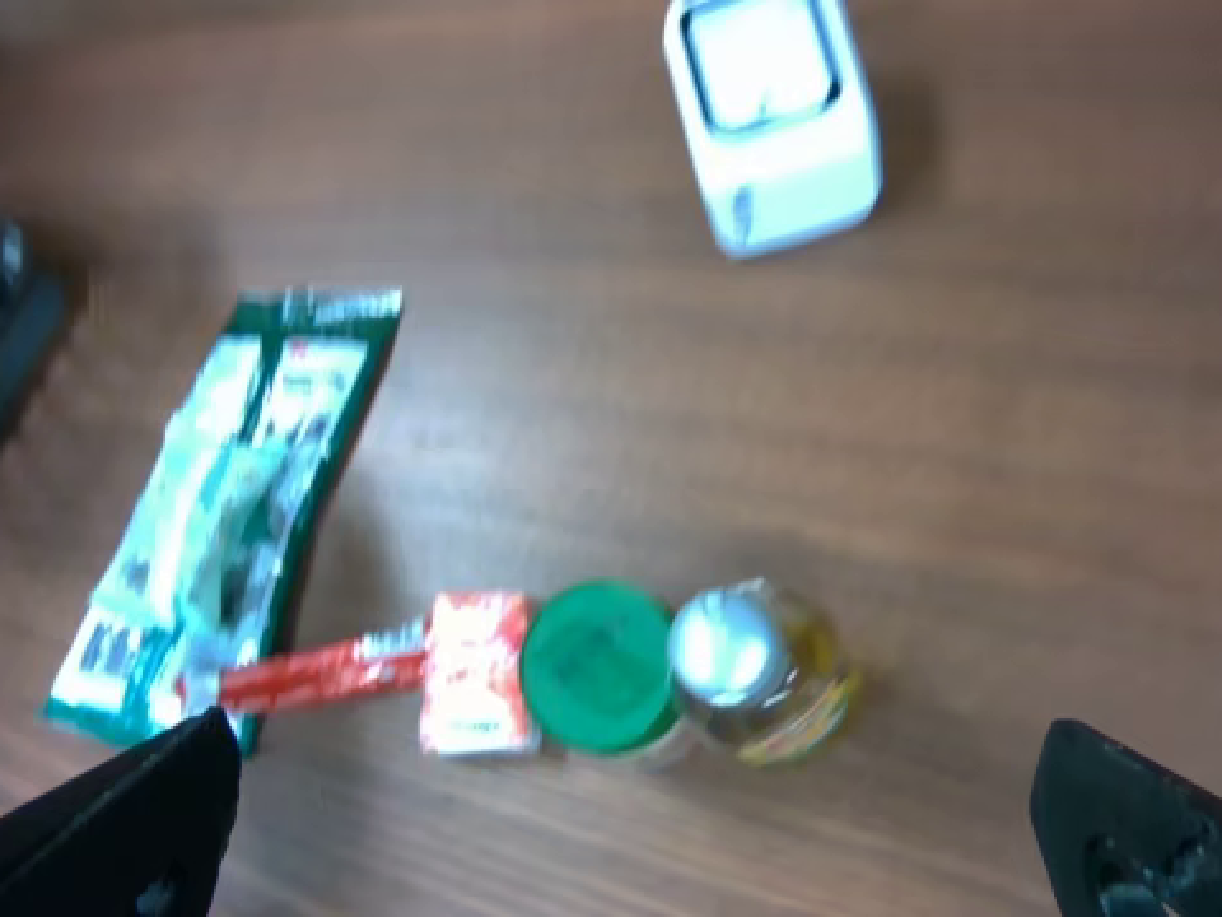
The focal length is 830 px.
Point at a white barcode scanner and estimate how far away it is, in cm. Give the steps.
Location: (777, 113)
Opposite edges: (685, 135), (865, 89)
Apparent span = sqrt((865 - 685)^2 + (135 - 89)^2) = 186 px
Real span ≈ 9.3 cm
Distance from the camera = focal length * real span / apparent span = 830 * 9.3 / 186 = 41.5 cm
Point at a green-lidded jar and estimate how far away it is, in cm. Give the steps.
Location: (596, 673)
Opposite edges: (582, 584), (618, 761)
Apparent span = sqrt((618 - 582)^2 + (761 - 584)^2) = 181 px
Real span ≈ 6.8 cm
Distance from the camera = focal length * real span / apparent span = 830 * 6.8 / 181 = 31.2 cm
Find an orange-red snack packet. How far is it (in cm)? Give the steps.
Location: (477, 717)
Opposite edges: (474, 592), (480, 752)
Apparent span = sqrt((480 - 474)^2 + (752 - 592)^2) = 160 px
Real span ≈ 7.5 cm
Distance from the camera = focal length * real span / apparent span = 830 * 7.5 / 160 = 38.9 cm
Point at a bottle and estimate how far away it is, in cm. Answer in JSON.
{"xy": [765, 678], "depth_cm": 22.4}
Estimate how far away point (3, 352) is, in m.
0.61
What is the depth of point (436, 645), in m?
0.40
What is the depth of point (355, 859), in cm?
40.4
